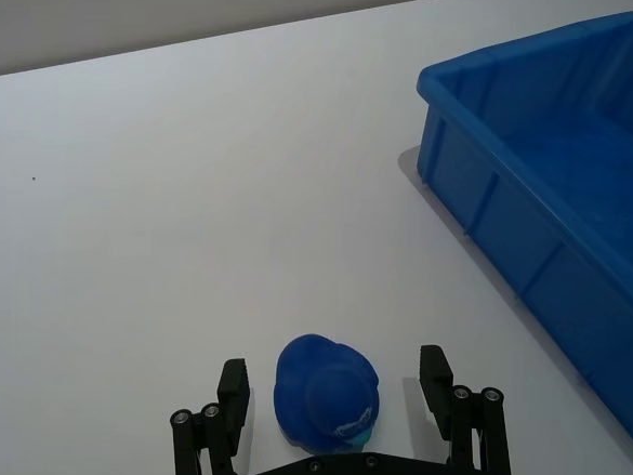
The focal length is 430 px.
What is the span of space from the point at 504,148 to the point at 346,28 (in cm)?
25.8

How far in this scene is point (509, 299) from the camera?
23.3 centimetres

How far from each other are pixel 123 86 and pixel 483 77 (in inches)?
10.63

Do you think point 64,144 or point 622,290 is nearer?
point 622,290

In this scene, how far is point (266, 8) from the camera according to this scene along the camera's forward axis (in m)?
0.389

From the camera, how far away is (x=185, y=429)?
0.503 ft

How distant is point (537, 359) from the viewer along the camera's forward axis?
214mm

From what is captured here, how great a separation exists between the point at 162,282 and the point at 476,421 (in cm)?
17.1

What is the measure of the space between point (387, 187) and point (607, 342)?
0.485ft

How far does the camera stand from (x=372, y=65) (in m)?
0.361

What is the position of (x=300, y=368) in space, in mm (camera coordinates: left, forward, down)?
(7, 184, 56)

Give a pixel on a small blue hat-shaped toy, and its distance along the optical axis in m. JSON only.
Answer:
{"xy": [327, 395], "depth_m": 0.166}

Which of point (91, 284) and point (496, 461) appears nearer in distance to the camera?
point (496, 461)

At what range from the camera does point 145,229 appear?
0.259 metres

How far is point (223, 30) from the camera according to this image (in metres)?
0.390

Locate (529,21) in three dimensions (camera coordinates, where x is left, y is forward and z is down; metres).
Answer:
(-0.210, 0.407, -0.213)

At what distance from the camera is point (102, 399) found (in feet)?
0.663
